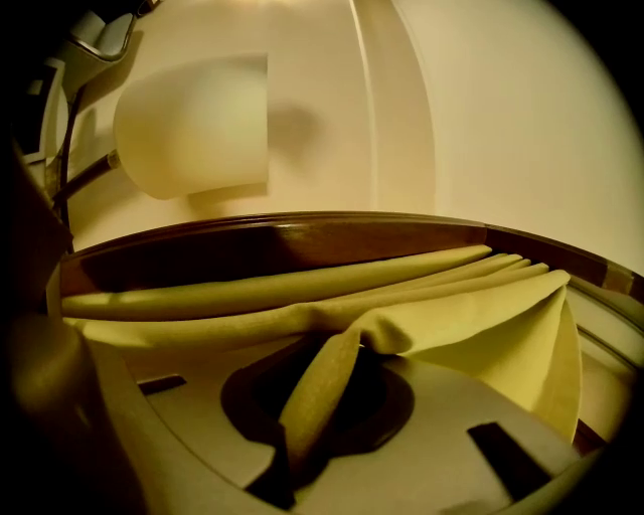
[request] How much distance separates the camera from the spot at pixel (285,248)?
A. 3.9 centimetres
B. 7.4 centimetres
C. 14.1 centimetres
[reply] C. 14.1 centimetres
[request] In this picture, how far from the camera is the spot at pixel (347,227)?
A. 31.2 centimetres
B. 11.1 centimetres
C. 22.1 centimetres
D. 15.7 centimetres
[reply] D. 15.7 centimetres
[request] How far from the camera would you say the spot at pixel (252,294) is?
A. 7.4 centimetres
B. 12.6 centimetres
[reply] B. 12.6 centimetres
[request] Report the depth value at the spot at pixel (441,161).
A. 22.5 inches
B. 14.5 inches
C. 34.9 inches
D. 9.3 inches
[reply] C. 34.9 inches
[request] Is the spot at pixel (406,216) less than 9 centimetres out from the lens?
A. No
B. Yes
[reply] A. No
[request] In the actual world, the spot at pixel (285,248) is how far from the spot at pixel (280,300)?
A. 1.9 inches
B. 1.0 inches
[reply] A. 1.9 inches
